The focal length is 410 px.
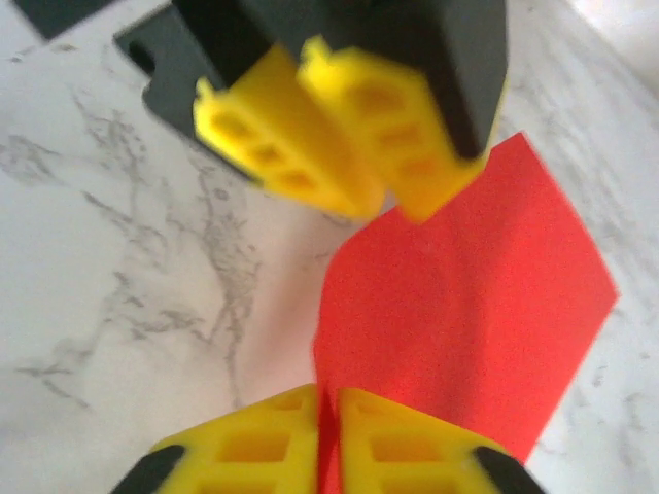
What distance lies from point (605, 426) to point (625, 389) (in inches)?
1.03

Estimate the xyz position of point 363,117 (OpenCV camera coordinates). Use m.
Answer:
(0.006, -0.024, 0.072)

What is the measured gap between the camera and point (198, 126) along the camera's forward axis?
89 mm

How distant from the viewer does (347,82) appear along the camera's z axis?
0.064m

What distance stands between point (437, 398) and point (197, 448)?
0.091 m

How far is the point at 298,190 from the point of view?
109 mm

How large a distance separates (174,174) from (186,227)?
0.022 meters

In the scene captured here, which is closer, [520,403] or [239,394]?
[239,394]

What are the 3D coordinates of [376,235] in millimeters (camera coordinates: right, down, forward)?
(19, -6, 160)

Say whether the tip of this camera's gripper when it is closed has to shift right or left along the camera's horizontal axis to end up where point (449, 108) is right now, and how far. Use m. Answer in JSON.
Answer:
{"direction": "right", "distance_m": 0.019}

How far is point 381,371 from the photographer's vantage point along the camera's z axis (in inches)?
5.15

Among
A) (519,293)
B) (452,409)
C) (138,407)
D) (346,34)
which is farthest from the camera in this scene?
(519,293)

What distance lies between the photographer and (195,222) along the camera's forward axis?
5.22 inches

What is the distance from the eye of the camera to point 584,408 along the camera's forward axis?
162mm

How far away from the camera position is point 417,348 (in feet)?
0.458

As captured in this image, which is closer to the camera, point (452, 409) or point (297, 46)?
point (297, 46)

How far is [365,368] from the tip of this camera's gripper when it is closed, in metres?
0.038

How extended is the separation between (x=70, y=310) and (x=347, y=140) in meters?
0.087

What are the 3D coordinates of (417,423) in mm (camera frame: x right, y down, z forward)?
(16, 31, 72)

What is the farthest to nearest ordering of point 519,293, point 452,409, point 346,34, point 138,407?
1. point 519,293
2. point 452,409
3. point 138,407
4. point 346,34

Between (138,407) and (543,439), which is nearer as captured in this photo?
(138,407)

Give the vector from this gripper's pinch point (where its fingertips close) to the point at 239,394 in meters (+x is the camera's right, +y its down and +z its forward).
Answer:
(-0.026, 0.004, 0.020)

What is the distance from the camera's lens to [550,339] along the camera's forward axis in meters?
0.168

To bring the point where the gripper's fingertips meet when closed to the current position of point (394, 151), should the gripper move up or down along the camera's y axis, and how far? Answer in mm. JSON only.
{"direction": "up", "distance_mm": 56}

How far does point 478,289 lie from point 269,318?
87mm

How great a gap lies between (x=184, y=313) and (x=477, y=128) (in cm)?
9.1

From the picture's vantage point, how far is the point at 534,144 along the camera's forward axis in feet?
0.828
